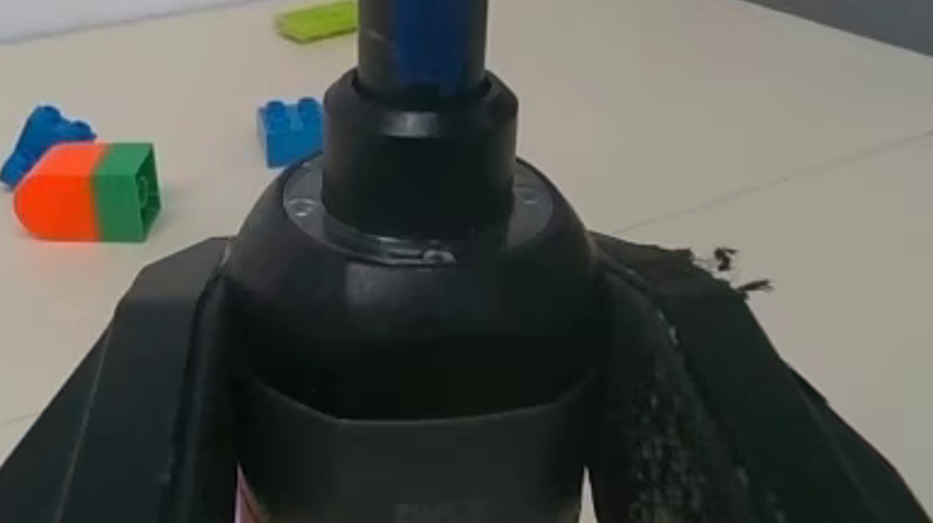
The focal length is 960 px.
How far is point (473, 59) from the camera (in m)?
0.077
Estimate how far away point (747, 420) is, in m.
0.064
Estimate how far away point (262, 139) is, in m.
0.443
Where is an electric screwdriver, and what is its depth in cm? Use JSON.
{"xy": [413, 318], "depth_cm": 7.4}
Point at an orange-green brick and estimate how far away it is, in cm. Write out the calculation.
Position in the image: (90, 192)
Edges: (15, 191), (158, 191)
Span in pixels = 158 - 15 = 143 px
Actual span ≈ 5.5 cm
Depth = focal length · actual span / span in pixels = 960 · 5.5 / 143 = 36.9 cm
